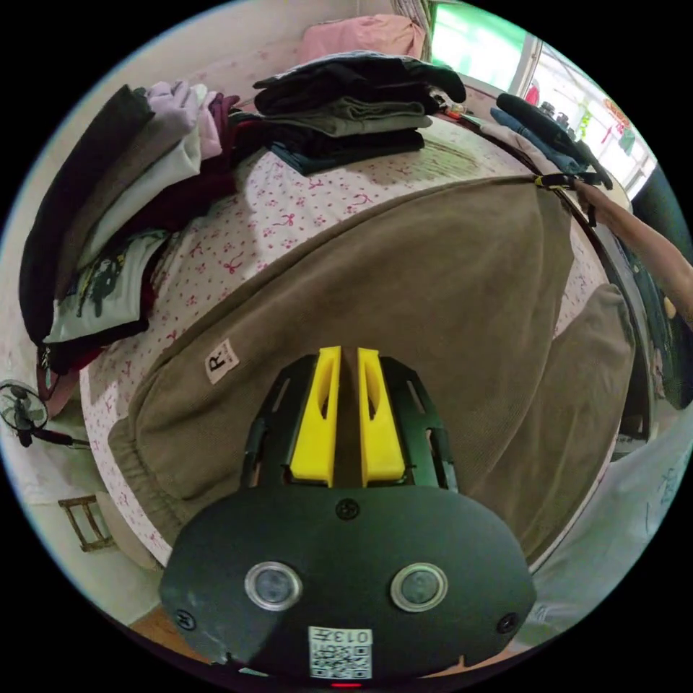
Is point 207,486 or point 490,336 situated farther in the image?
point 490,336

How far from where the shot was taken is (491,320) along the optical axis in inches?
7.44

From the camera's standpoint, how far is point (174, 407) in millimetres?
149

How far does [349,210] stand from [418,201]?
9.7 centimetres

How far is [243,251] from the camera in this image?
22.0cm

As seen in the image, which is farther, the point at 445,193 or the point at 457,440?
the point at 445,193

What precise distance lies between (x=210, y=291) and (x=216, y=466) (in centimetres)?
19.8

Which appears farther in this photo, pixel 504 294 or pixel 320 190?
pixel 320 190

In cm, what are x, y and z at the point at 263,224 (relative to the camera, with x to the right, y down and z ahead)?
(-11.7, -17.2, 22.9)

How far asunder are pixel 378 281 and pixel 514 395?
0.606 ft

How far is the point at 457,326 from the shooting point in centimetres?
18.9

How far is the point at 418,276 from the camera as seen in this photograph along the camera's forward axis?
0.20m

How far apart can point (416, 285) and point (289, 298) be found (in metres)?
0.13

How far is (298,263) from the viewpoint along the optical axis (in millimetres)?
197

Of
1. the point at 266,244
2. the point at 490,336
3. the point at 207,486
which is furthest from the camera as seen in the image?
the point at 266,244

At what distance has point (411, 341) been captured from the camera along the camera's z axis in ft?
0.61

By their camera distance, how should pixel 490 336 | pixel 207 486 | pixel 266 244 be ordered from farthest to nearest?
pixel 266 244 → pixel 490 336 → pixel 207 486

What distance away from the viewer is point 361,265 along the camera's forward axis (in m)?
0.20

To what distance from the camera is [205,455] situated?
5.78 inches

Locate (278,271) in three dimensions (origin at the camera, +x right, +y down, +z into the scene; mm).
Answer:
(-75, -85, 196)

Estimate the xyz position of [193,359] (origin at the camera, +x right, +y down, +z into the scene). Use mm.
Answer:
(-157, 7, 169)

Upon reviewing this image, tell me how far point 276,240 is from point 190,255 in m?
0.14

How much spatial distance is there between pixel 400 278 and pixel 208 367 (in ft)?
0.68
